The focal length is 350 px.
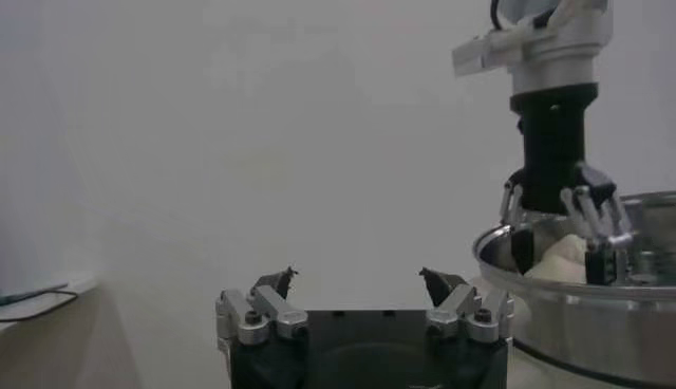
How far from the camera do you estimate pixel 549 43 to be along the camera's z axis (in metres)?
0.274

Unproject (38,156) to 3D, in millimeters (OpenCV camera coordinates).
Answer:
(-535, -69, 611)

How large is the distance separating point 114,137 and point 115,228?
165mm

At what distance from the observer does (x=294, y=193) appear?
63.7 centimetres

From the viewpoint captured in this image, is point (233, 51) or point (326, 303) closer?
point (233, 51)

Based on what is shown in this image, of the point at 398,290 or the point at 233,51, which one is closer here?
the point at 233,51

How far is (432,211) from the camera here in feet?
2.125

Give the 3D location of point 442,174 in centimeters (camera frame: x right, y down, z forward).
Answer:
(18.8, -3.8, 63.9)

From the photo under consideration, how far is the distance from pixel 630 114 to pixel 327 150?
55.5cm

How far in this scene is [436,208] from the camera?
64.7 centimetres

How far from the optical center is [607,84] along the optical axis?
62.1cm

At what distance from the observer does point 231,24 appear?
0.598 m

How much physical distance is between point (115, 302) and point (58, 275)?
4.42 inches

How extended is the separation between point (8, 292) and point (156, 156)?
1.226 feet

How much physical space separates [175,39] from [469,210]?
607mm

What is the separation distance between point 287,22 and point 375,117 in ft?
0.734

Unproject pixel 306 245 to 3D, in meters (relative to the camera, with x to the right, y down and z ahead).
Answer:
(-0.062, 0.093, 0.649)

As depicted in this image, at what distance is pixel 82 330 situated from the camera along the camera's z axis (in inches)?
25.78

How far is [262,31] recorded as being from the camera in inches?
23.66

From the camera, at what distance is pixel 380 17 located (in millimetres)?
604
